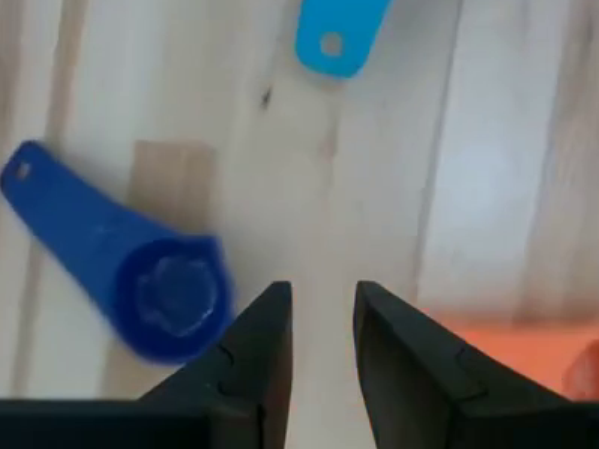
[request] i need the depth for pixel x=440, y=132
Measure in metres.
[reply] 0.208
[request] Give me the range from the camera to pixel x=99, y=114. Measure in metres.
[reply] 0.217
[request] Between pixel x=440, y=132 and pixel x=192, y=50, what's the distance (metres)?
[reply] 0.114
